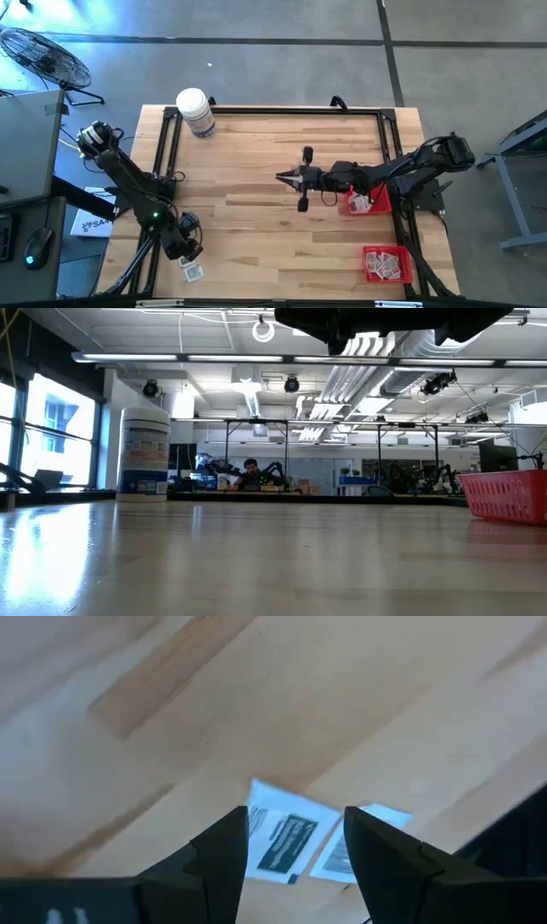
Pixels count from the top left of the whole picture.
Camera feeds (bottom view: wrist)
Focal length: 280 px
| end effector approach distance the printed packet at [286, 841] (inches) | 2 |
